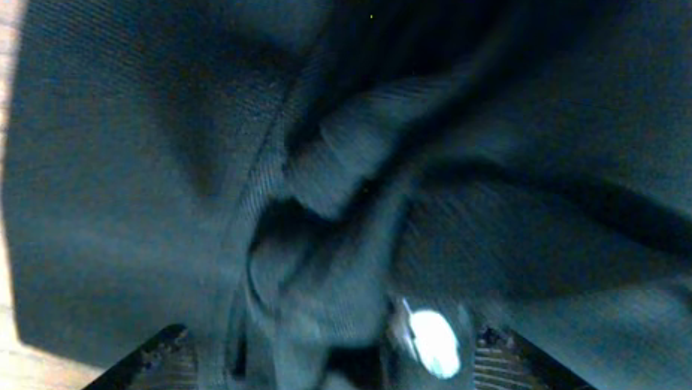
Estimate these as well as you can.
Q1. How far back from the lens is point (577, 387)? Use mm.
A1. 72

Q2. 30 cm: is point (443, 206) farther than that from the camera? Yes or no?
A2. no

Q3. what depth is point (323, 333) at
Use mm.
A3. 133

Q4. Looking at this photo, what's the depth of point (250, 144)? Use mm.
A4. 123

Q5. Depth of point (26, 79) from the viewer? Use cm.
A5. 11.3

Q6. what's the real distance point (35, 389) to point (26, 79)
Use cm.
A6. 12.7

